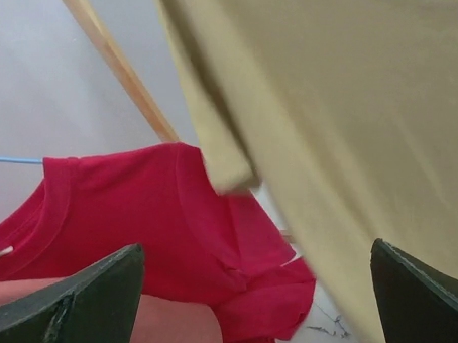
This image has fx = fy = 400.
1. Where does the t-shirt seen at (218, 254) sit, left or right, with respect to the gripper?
left
